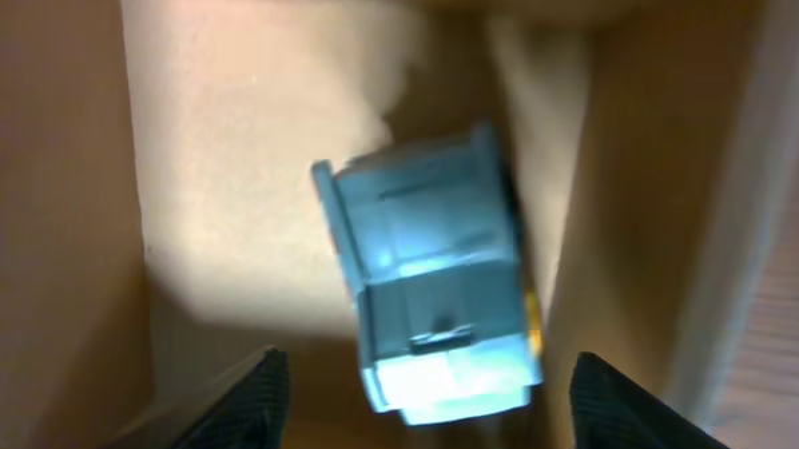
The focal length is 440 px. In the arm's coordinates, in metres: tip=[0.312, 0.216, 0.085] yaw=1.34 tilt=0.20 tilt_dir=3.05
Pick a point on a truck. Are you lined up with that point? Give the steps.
Truck: at (428, 277)
Going straight down, the gripper lands at: (425, 346)
Offset right in the image ≈ 0.000 m
Offset up in the image ≈ 0.016 m
Image right, in the arm's axes = (cos(yaw), sin(yaw)) = (cos(1.34), sin(1.34)) = (0.229, 0.973)
Image up, in the arm's axes = (-sin(yaw), cos(yaw)) = (-0.973, 0.229)
Move = offset right × image right + offset up × image up = 0.000 × (0.229, 0.973) + 0.016 × (-0.973, 0.229) = (-0.016, 0.004) m
Goal = tip + move = (0.312, 0.216) + (-0.016, 0.004) = (0.296, 0.220) m
Length of the move = √((-0.016)² + 0.004²) = 0.016 m
Lined up (within 0.02 m)? 0.016 < 0.02, so yes
